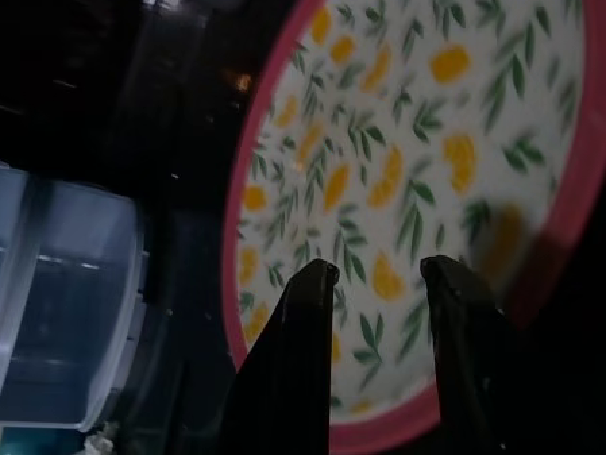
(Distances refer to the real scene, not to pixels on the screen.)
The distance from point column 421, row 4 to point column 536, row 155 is 92 mm.
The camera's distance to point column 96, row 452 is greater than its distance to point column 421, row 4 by 275 mm.
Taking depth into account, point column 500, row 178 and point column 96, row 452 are 445 mm apart.
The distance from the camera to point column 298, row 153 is 258 mm.
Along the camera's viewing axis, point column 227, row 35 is 479 mm out.
